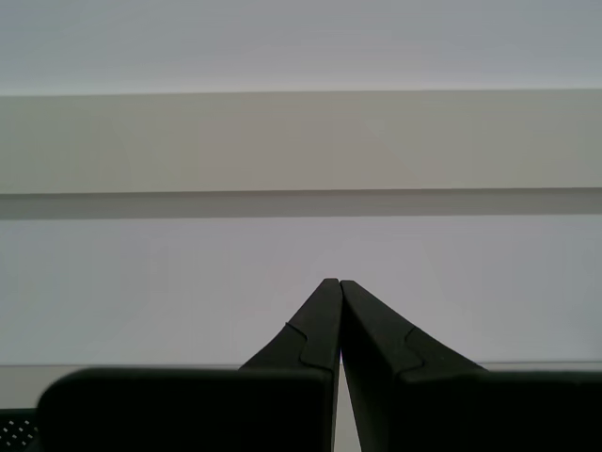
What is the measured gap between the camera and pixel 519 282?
538 mm

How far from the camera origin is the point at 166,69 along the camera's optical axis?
412 millimetres

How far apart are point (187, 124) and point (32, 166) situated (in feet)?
0.666

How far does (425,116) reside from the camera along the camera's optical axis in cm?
41.7

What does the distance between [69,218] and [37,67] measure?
0.197 metres

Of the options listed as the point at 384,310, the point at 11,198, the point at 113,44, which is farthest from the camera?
the point at 11,198

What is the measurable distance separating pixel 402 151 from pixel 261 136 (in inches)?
6.58

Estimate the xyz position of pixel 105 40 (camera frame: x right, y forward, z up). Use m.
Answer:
(-0.225, 0.402, 0.210)

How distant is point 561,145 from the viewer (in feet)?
1.408

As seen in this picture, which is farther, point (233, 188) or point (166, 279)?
point (166, 279)

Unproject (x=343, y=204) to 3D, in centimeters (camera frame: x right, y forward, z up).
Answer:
(5.1, 50.2, 3.2)

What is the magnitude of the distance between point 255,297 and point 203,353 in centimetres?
13.0

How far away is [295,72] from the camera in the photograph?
41.4cm

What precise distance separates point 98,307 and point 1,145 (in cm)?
26.0

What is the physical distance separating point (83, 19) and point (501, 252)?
23.77 inches

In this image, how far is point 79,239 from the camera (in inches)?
20.36

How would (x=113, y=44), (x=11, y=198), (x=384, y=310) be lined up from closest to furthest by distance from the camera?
(x=384, y=310), (x=113, y=44), (x=11, y=198)

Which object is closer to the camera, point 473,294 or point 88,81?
point 88,81

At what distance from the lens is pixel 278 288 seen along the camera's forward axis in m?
0.541

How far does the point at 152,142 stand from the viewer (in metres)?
0.430

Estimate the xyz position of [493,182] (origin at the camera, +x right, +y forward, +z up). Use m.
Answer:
(0.232, 0.450, 0.057)

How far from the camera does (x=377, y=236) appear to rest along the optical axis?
0.517m

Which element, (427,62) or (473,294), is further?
(473,294)
